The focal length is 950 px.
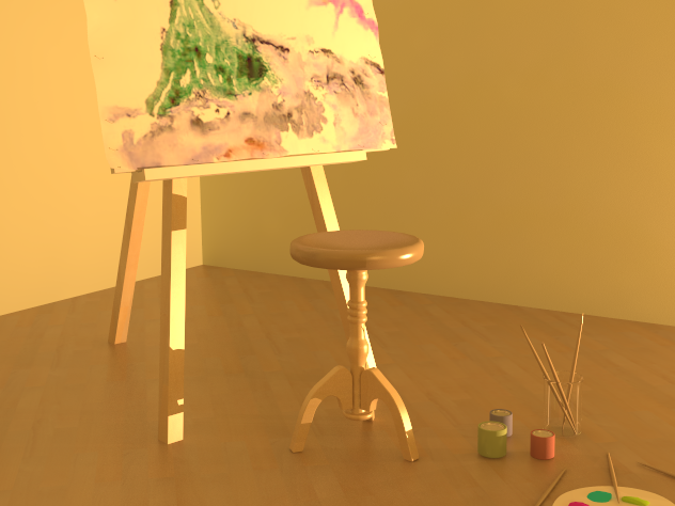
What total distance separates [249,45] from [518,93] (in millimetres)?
1543

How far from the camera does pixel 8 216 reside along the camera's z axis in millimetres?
3941

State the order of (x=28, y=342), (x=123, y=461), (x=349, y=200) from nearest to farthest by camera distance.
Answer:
(x=123, y=461) → (x=28, y=342) → (x=349, y=200)

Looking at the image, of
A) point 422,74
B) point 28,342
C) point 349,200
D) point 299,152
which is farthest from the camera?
point 349,200

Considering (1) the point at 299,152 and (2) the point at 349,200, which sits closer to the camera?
(1) the point at 299,152

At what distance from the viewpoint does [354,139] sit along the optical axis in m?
2.98

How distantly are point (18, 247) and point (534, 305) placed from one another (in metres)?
2.20

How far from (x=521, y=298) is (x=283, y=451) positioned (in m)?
1.83

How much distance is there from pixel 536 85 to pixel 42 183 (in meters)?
2.14

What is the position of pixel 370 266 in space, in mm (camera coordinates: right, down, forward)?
(78, 32, 2309)

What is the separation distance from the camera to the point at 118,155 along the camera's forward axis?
7.97 feet

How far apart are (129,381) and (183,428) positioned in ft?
1.60

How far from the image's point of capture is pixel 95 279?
173 inches

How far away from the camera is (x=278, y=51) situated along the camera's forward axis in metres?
2.81

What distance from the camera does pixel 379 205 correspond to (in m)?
4.36

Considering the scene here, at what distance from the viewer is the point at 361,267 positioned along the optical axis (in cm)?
231

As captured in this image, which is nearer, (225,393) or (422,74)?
(225,393)

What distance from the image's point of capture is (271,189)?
15.4 feet

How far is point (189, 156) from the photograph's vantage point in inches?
101

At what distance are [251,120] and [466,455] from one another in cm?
110

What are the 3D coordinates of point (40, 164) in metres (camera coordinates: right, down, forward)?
(-1.30, -0.38, 4.05)

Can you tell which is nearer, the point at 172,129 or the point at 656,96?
the point at 172,129

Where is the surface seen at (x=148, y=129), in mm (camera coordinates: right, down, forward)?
(-504, -330, 2496)
